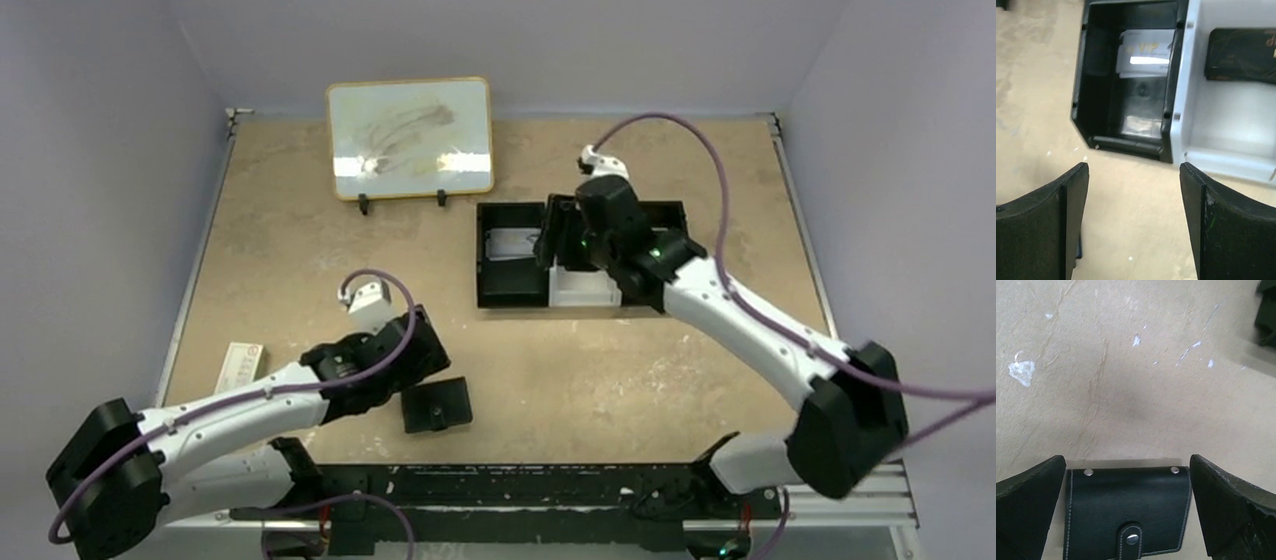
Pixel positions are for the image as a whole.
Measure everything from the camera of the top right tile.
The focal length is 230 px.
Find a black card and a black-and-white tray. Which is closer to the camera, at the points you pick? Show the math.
Black card: pixel (1251, 55), depth ≈ 25.1 cm
Black-and-white tray: pixel (1175, 117), depth ≈ 22.7 cm
Depths: 22.7 < 25.1
Closer: black-and-white tray
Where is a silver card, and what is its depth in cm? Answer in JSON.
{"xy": [1145, 51], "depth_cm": 31.3}
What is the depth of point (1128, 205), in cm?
33.5
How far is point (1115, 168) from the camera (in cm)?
34.1
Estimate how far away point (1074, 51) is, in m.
0.360
